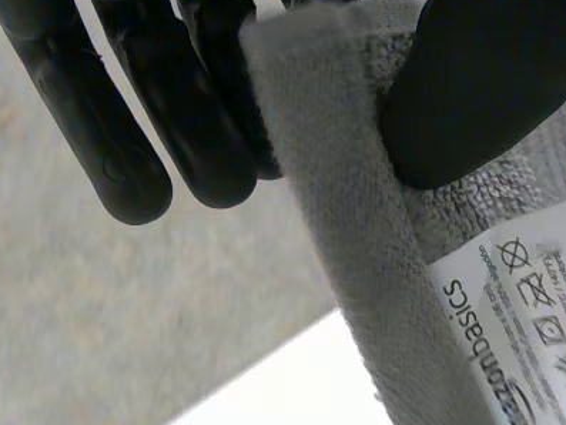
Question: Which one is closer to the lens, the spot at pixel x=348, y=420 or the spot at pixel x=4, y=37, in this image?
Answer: spot at pixel x=348, y=420

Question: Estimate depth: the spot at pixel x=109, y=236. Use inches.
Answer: 25.7

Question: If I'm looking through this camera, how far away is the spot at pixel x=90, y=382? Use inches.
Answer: 25.8

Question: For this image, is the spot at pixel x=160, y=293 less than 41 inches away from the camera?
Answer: Yes.

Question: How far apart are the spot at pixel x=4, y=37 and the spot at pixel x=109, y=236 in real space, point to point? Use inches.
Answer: 9.6

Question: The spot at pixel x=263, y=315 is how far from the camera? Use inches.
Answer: 28.2

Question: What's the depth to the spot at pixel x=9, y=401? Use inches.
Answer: 24.8

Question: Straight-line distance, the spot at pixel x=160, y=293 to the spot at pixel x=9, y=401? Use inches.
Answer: 8.1

